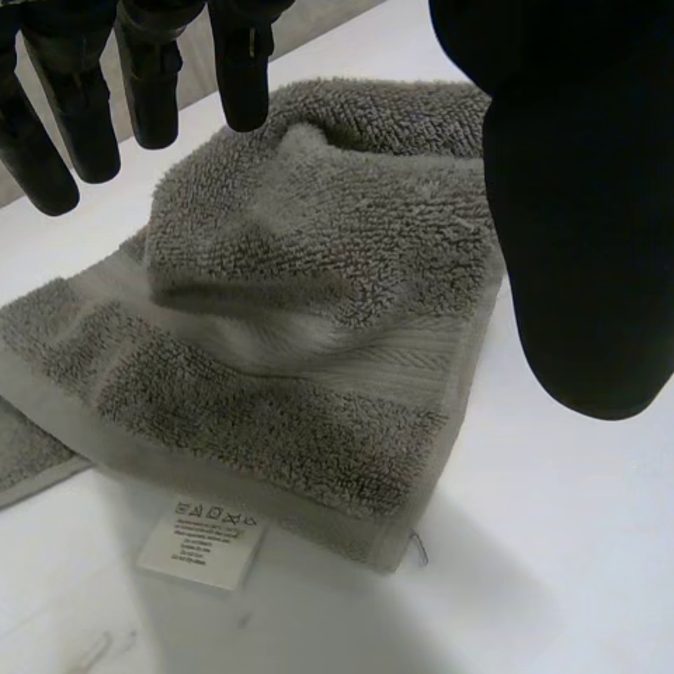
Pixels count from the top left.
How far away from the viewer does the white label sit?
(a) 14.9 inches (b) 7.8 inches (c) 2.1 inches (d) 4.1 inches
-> (b)
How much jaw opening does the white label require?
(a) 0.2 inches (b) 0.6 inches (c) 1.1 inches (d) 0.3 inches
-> (c)
